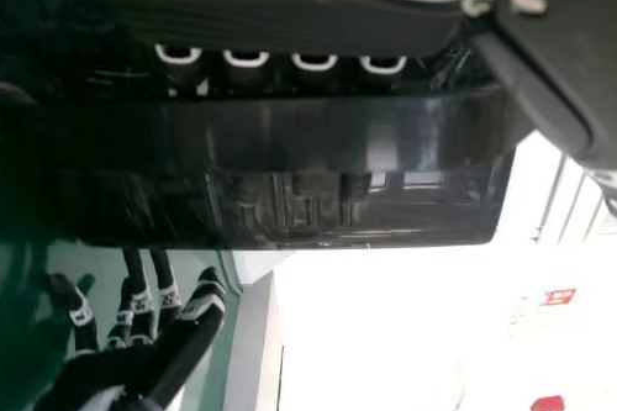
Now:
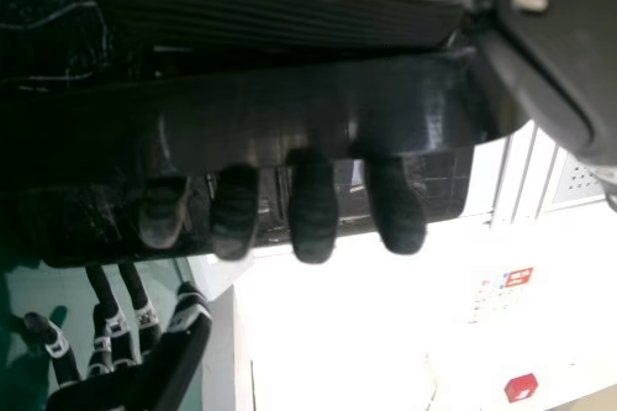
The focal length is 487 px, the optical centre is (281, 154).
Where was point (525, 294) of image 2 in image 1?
[565, 314]
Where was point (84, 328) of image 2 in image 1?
[111, 299]
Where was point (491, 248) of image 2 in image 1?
[535, 265]
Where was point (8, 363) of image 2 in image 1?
[31, 325]
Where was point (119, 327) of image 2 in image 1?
[143, 305]
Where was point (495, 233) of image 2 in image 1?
[539, 251]
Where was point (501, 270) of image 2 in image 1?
[542, 288]
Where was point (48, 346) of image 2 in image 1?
[72, 313]
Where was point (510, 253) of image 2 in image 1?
[553, 272]
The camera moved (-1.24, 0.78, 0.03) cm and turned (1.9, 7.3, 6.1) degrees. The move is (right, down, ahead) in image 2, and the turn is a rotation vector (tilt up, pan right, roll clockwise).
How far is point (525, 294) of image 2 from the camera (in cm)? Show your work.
Match in image 1: (565, 314)
Lens distortion: too large to triangulate
Estimated depth ~ 82.1 cm
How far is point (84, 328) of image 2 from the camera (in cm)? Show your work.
Match in image 1: (111, 299)
Lens distortion: too large to triangulate
Estimated depth ~ 30.5 cm
